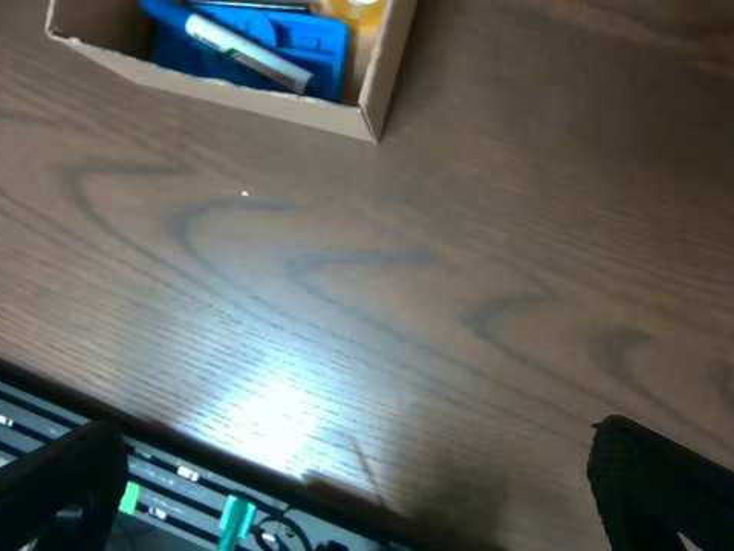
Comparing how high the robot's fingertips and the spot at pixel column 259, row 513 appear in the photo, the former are higher.
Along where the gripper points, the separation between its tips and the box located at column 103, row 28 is 0.282 m.
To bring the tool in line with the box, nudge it left.
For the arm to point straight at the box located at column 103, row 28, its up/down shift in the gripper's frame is 0.083 m up.
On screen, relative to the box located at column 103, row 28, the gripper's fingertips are lower.
